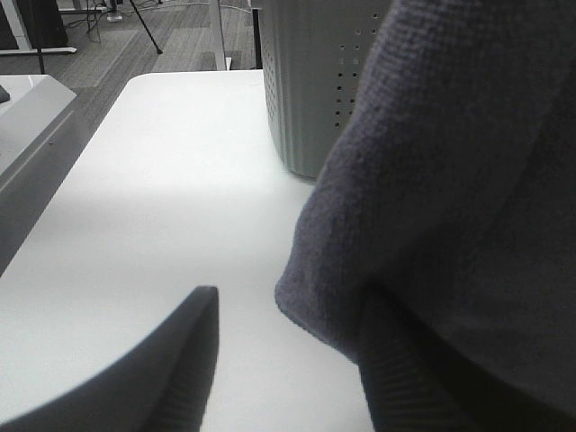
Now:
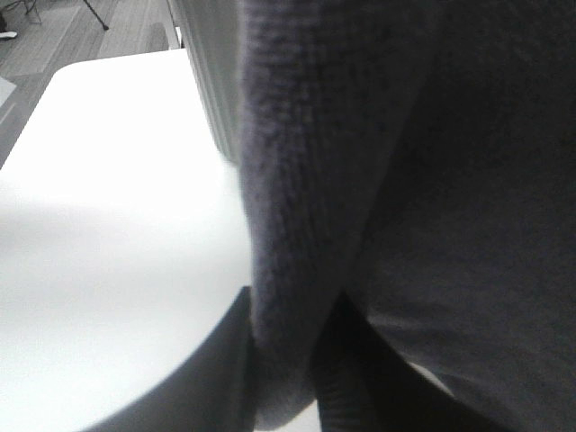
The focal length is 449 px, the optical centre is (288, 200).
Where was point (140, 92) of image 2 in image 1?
[206, 104]
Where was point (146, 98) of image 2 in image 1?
[211, 110]
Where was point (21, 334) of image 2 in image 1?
[86, 308]
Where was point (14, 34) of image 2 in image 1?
[74, 50]
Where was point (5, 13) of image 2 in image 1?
[68, 30]
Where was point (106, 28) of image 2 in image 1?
[160, 52]
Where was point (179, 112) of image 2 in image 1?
[242, 125]
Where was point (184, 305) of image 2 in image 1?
[241, 299]
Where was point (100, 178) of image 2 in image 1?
[166, 177]
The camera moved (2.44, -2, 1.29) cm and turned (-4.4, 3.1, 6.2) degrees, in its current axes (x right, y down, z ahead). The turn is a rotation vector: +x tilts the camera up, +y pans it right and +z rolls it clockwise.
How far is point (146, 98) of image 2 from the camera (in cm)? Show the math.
In image 1: (211, 110)
Lens distortion: small
With the camera's turn undone = (211, 110) rotated by (4.4, -3.1, -6.2) degrees = (173, 83)
Parallax in x = 173 - 146 = 27 px
Pixels from centre = 173 - 288 = -115 px
Depth = (focal length · move right - pixels from centre · move ahead) / parallax = (449 · 2.44 - (-115) · 1.29) / 27 = (1095.56 - (-148.35)) / 27 = 1243.91 / 27 = 46.1 cm
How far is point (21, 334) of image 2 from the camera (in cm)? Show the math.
In image 1: (86, 308)
Lens distortion: small
With the camera's turn undone = (86, 308) rotated by (4.4, -3.1, -6.2) degrees = (71, 297)
Parallax in x = 71 - 21 = 50 px
Pixels from centre = 71 - 288 = -217 px
Depth = (focal length · move right - pixels from centre · move ahead) / parallax = (449 · 2.44 - (-217) · 1.29) / 50 = (1095.56 - (-279.93)) / 50 = 1375.49 / 50 = 27.5 cm
